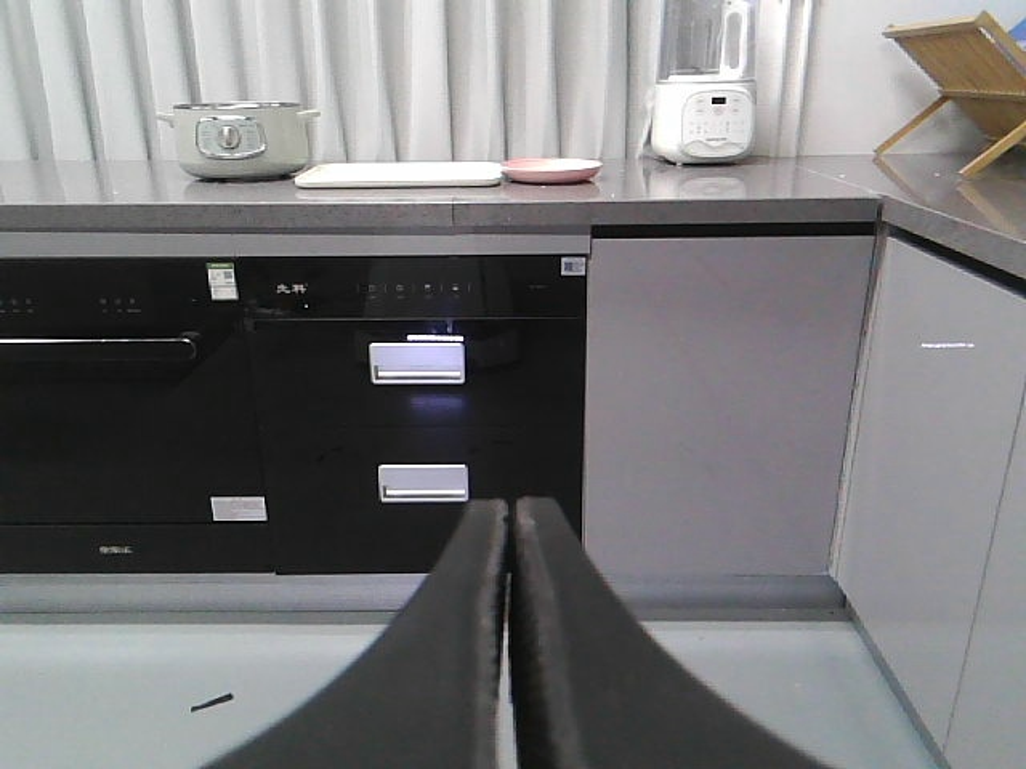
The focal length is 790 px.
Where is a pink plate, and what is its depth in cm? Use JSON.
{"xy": [525, 169], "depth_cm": 147.3}
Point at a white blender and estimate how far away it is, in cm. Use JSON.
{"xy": [702, 104], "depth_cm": 162.9}
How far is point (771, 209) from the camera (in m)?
1.27
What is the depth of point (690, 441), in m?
1.43
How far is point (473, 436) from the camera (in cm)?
144.1
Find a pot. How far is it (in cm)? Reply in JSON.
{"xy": [226, 140], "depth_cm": 145.3}
